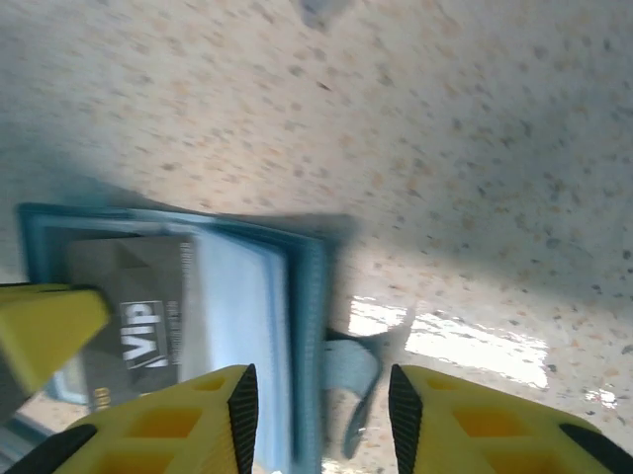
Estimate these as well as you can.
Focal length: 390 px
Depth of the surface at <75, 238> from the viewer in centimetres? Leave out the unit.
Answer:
17.0
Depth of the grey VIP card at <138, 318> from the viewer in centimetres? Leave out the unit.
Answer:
16.6
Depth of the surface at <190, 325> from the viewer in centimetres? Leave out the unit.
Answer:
16.9
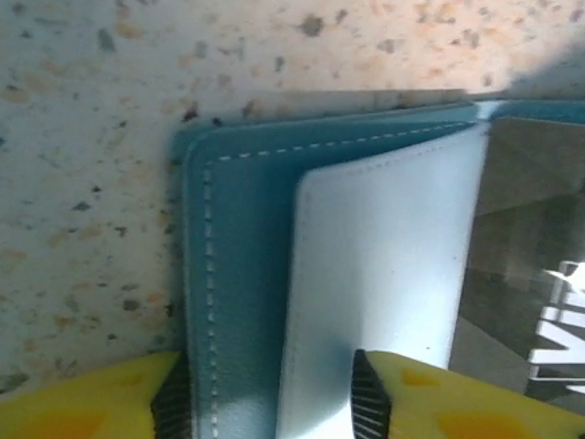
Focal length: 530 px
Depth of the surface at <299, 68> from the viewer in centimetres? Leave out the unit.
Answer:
8.0
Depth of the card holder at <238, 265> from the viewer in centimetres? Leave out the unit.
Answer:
8.7
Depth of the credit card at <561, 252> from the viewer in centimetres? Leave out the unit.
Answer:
10.9
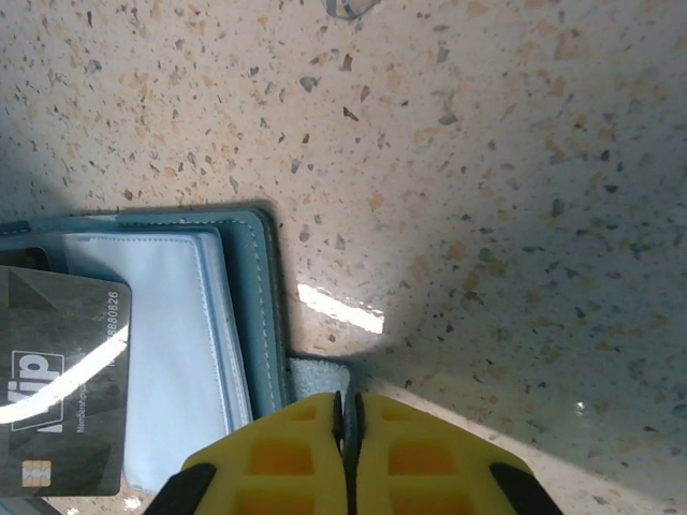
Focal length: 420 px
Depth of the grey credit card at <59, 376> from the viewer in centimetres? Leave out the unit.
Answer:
13.6
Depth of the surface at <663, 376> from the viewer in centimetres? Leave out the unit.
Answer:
7.7
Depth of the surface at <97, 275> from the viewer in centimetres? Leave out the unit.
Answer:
13.5
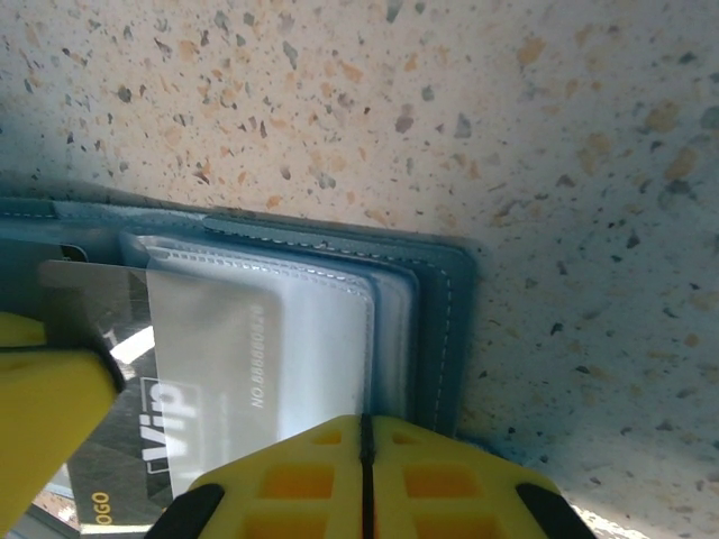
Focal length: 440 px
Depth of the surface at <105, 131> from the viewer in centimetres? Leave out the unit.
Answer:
10.0
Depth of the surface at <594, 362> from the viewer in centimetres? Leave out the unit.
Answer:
7.6
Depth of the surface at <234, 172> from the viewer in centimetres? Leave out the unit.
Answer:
9.0
